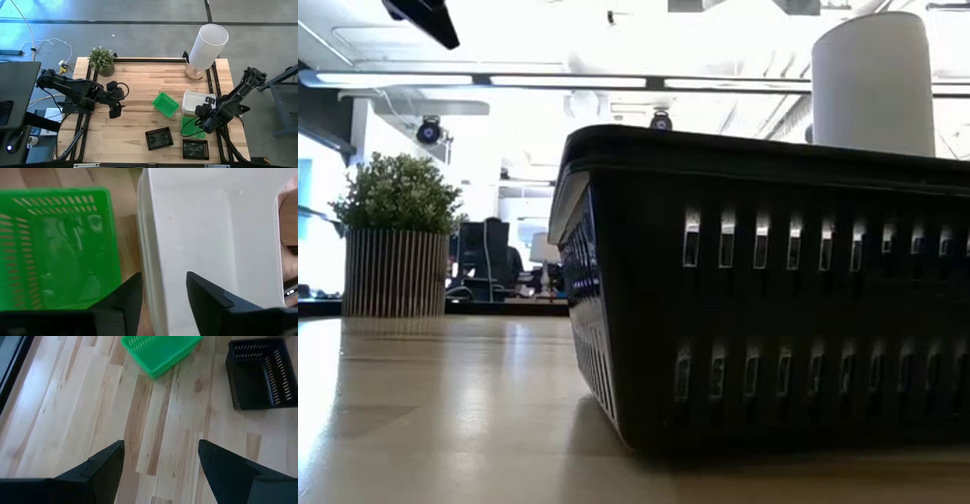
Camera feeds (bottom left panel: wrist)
Input: In the approach direction, what's the distance between the fingertips and the black basket near [261, 376] (mm)?
Output: 282mm
Input: In the approach direction, what's the distance between the fingertips and the tilted green basket near [158, 349] (mm)?
Output: 336mm
Input: Need to align with the black basket near [261, 376]: what's my horizontal and vertical correction (mm)?
Output: 258mm to the right / 35mm up
